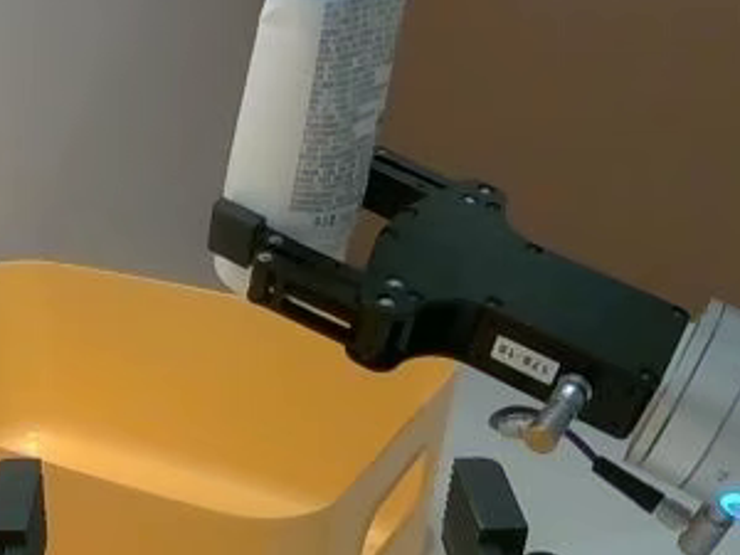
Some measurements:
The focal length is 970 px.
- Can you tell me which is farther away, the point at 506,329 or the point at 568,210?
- The point at 568,210.
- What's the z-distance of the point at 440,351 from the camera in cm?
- 32.0 centimetres.
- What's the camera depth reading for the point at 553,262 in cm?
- 32.8 centimetres.
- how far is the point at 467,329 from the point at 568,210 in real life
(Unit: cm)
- 55.4 centimetres.
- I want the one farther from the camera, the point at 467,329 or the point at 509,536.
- The point at 467,329.
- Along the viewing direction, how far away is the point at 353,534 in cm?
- 37.7 centimetres.
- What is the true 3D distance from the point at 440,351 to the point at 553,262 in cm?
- 4.7 centimetres.
